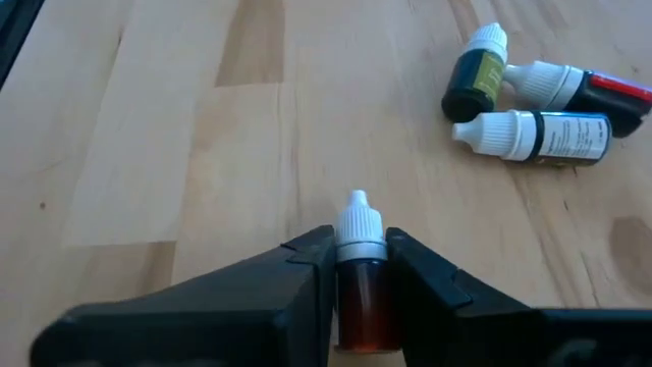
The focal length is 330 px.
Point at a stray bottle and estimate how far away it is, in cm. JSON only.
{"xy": [551, 138], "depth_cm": 9.9}
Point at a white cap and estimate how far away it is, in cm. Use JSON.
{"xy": [359, 232], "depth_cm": 8.6}
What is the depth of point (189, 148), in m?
0.113
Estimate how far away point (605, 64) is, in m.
0.124
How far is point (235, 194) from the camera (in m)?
0.106
